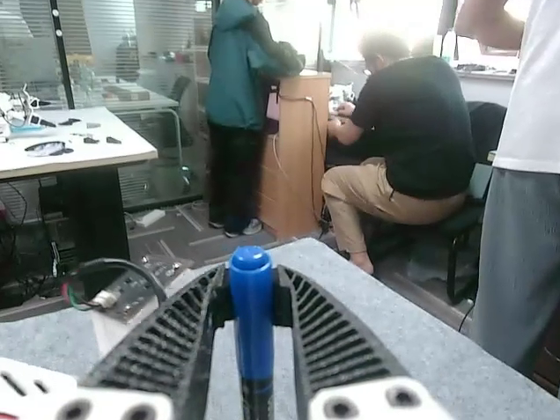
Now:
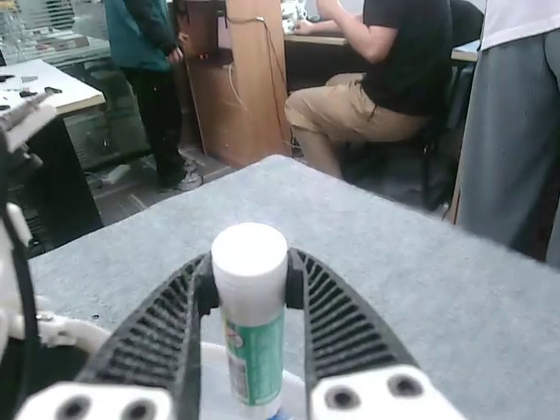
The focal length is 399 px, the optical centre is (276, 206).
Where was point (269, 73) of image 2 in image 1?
[310, 147]
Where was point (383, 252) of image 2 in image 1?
[404, 357]
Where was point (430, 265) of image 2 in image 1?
[448, 379]
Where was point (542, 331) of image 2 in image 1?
out of view
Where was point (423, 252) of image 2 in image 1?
[444, 364]
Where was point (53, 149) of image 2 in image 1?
[103, 192]
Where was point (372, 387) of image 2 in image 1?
on the gripper
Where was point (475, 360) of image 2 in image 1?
out of view
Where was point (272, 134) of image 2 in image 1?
[304, 202]
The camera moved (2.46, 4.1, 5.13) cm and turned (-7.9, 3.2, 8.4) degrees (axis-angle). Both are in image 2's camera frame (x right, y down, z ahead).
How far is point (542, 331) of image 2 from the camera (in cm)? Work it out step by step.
In image 1: out of view, so can't triangulate
Depth by eye ≈ 38.3 cm
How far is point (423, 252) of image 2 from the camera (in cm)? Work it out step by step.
In image 1: (444, 364)
Lens distortion: small
Corrected for the turn = (444, 364) rotated by (7.9, -3.2, -8.4) degrees = (428, 278)
Shift in y = 278 − 252 = 26 px
Pixels from centre = 278 − 206 = 72 px
Depth = (focal length × move down − pixels from centre × move ahead) / shift = (399 × 4.1 − 72 × 5.13) / 26 = (1635.9 − 369.36) / 26 = 1266.54 / 26 = 48.7 cm
